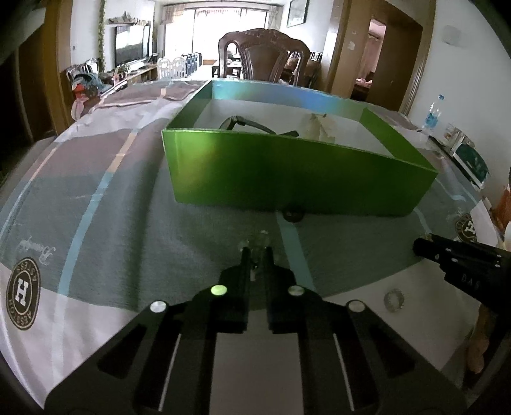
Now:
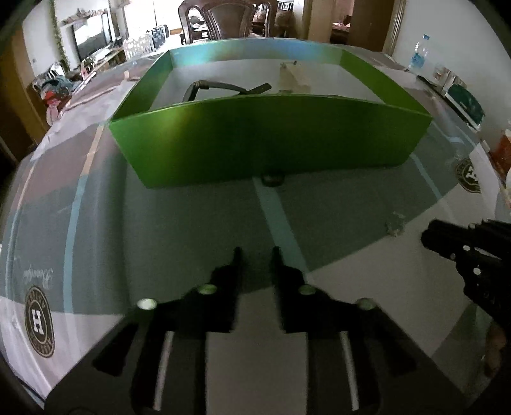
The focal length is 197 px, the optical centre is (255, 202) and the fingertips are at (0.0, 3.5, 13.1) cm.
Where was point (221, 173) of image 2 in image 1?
[249, 201]
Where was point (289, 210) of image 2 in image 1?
[305, 243]
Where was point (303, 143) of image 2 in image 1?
[325, 187]
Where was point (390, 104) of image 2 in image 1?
[400, 159]
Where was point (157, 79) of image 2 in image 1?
[199, 105]
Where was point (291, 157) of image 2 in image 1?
[312, 198]
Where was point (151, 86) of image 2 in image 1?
[196, 110]
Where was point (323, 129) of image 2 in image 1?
[343, 176]
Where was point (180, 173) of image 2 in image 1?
[211, 193]
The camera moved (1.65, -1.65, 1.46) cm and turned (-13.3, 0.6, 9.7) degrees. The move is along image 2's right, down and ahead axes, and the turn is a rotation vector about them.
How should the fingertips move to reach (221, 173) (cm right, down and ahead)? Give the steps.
Match in image 1: (249, 201)
Lens distortion: small
With the camera's turn undone = (249, 201) rotated by (13.3, -0.6, -9.7) degrees = (243, 156)
Shift in x = 243 − 221 = 22 px
Pixels from centre = 243 − 255 = -12 px
Depth = (focal length × move right − pixels from centre × move ahead) / shift = (197 × 1.65 − (-12) × 1.46) / 22 = (325.05 − (-17.52)) / 22 = 342.57 / 22 = 15.6 cm
Right of the camera = (x − centre x) × depth / focal length = (221 − 255) × 15.6 / 197 = -2.7 cm
Down from the camera = (y − centre y) × depth / focal length = (173 − 202) × 15.6 / 197 = -2.3 cm
Offset = (right, down, depth) − fingertips = (-2.7, -2.3, 15.6) − (0.0, 3.5, 13.1) = (-2.7, -5.8, 2.5) cm
Between the fingers? no
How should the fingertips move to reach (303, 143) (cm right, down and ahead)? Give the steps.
Match in image 1: (325, 187)
Lens distortion: too large to triangulate
Depth ≈ 13.7 cm
Right of the camera ≈ 3.5 cm
Down from the camera ≈ -4.3 cm
Offset = (right, down, depth) − fingertips = (3.5, -4.3, 13.7) − (0.0, 3.5, 13.1) = (3.5, -7.8, 0.6) cm
Between the fingers? no
